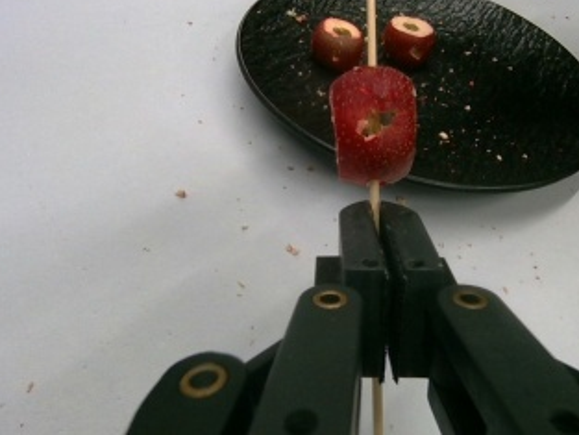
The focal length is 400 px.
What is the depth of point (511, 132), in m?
0.213
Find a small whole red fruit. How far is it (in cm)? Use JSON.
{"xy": [337, 37], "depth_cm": 21.7}
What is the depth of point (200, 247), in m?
0.157
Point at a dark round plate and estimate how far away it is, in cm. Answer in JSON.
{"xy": [511, 110], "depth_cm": 22.8}
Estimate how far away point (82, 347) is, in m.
0.129
